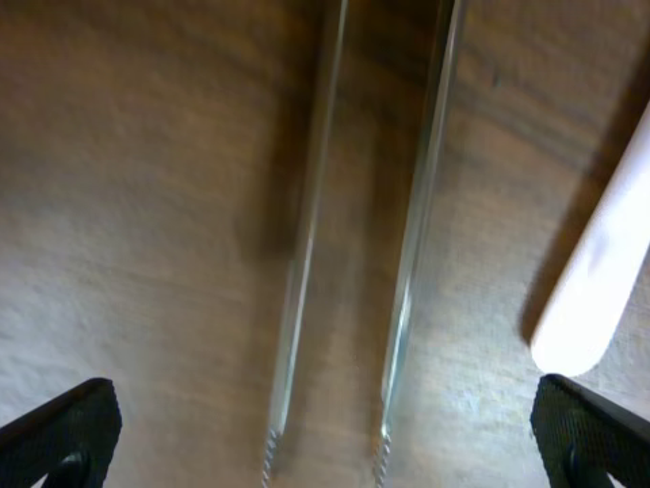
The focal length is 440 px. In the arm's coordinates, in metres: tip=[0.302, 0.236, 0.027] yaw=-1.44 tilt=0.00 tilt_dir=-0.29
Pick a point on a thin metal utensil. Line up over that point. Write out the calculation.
Thin metal utensil: at (305, 218)
Where the gripper would land: (326, 303)
Offset right in the picture ≈ -0.006 m
Offset up in the picture ≈ 0.027 m
Picture right, in the arm's axes = (cos(yaw), sin(yaw)) = (cos(-1.44), sin(-1.44)) = (0.130, -0.991)
Picture up, in the arm's axes = (-sin(yaw), cos(yaw)) = (0.991, 0.130)
Move = offset right × picture right + offset up × picture up = -0.006 × (0.130, -0.991) + 0.027 × (0.991, 0.130) = (0.026, 0.009) m
Goal = tip + move = (0.302, 0.236) + (0.026, 0.009) = (0.328, 0.245) m
Length of the move = √(0.026² + 0.009²) = 0.028 m
Lined up to begin with (within 0.02 m)? 0.028 ≥ 0.02, so no
